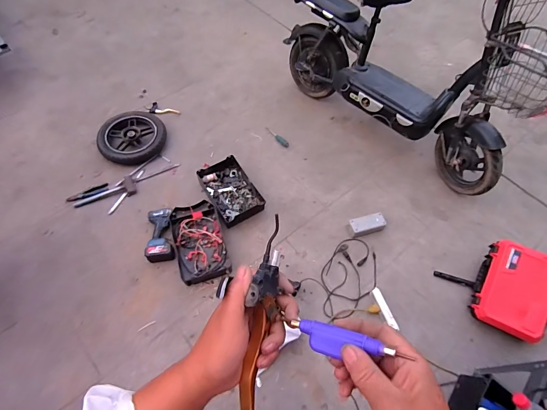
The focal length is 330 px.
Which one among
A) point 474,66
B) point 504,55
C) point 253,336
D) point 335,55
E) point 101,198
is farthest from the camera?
point 335,55

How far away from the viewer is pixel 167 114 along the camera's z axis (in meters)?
1.834

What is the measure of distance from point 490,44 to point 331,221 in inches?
36.60

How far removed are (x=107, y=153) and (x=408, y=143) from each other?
161.0cm

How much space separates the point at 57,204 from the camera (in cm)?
149.9

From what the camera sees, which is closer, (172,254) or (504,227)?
(172,254)

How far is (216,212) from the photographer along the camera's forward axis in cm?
151.7

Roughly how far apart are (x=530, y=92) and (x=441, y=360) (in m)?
1.054

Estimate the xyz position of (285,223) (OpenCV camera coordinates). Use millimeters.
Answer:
(57, 88, 1516)

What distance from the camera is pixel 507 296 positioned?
1.261 meters

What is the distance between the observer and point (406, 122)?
1547 millimetres

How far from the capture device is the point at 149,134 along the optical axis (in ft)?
5.616

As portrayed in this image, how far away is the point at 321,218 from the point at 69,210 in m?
1.160

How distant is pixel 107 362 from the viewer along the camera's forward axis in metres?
1.186

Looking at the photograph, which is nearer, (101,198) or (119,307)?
(119,307)

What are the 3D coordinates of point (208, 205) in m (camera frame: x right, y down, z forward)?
(-0.299, 0.003, 1.497)

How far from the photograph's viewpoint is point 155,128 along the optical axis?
1730mm

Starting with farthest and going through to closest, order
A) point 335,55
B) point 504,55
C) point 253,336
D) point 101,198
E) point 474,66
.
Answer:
point 335,55
point 101,198
point 474,66
point 504,55
point 253,336

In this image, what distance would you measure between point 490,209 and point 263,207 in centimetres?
110.6

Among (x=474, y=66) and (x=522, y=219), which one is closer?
(x=474, y=66)

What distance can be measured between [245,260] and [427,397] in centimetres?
116.7

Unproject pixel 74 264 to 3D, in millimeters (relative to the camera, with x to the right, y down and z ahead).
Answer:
(-813, 242, 1333)

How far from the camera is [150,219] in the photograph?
1476mm
